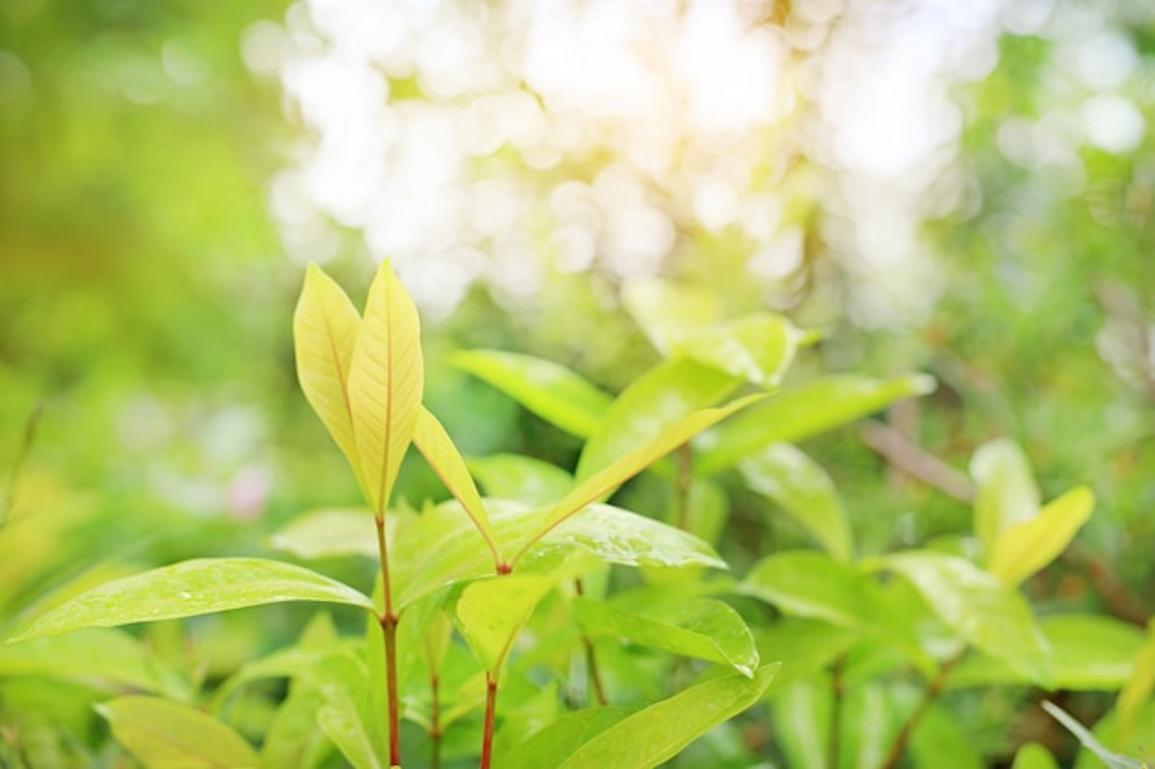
[request] How long is the green leaf @ <194, 592> in actual size? Report lengths in inches.
[reply] 2.7
[request] the young leaf @ <386, 384>, width
Report lengths in inches.
[reply] 0.6
[request] gripper aperture needed for the plant stem @ <591, 655>? Report lengths in inches.
[reply] 0.1
[request] From where this photo was taken, how far away is the young leaf @ <386, 384>? Report lengths in inches.
[reply] 11.1
[request] Now find how far the green leaf @ <194, 592> is from the young leaf @ <386, 384>. Report lengths in inches.
[reply] 2.1
[request] Which sits further from the lens, the green leaf @ <194, 592> or the plant stem @ <591, 655>?
[reply] plant stem
[request] What's the real length of the young leaf @ <386, 384>, longest dimension? Report lengths in inches.
[reply] 1.9
